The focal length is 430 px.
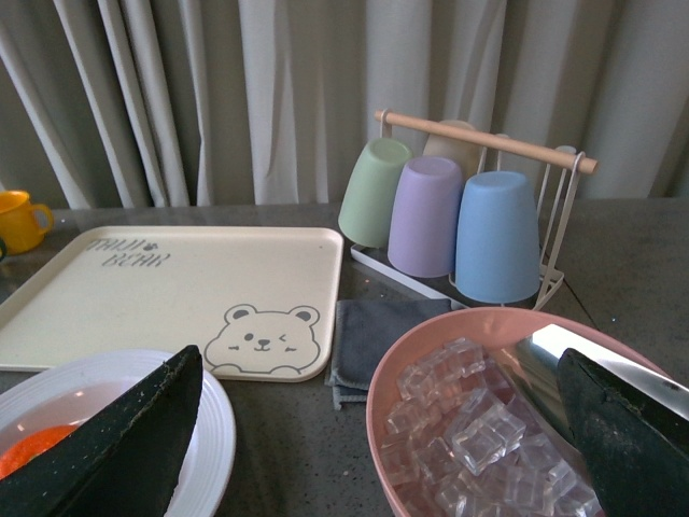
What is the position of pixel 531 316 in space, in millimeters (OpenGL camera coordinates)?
(140, -39, -322)

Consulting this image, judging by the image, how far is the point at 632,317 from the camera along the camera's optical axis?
17.93 inches

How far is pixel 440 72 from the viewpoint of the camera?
0.58 m

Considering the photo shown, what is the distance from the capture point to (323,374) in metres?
0.40

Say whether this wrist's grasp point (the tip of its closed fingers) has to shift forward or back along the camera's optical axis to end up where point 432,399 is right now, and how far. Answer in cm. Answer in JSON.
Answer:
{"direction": "forward", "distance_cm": 20.2}

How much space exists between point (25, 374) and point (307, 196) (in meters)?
0.44

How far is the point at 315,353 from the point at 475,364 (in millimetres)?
159

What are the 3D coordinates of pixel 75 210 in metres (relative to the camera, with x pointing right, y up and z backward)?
(-0.443, 0.087, -0.700)

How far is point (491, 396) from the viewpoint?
30.4 centimetres

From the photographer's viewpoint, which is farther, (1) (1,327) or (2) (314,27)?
(2) (314,27)

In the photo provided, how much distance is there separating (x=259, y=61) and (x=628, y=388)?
58.6cm

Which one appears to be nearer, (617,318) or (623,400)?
(623,400)

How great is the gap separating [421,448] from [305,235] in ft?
1.24

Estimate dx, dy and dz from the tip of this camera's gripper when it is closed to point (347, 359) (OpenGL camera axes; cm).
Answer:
(-0.6, -6.6, -29.8)

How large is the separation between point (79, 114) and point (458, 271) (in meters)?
0.60

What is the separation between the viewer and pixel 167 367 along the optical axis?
88 millimetres

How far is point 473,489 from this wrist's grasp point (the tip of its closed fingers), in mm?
204

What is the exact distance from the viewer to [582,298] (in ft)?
1.58

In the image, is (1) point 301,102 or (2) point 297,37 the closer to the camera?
(2) point 297,37

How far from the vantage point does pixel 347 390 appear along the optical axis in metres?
0.38

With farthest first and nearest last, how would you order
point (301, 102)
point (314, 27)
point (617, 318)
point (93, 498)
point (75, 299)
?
point (301, 102) > point (314, 27) > point (75, 299) > point (617, 318) > point (93, 498)

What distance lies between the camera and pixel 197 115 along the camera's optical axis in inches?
24.80

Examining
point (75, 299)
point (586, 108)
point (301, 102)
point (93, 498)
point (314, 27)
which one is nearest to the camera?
point (93, 498)

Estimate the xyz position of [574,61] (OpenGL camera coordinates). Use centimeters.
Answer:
(32.1, 28.2, -59.4)

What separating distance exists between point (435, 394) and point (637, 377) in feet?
0.42

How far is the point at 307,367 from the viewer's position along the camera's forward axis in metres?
0.40

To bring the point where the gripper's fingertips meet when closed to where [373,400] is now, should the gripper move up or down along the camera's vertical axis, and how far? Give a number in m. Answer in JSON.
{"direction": "down", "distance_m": 0.059}
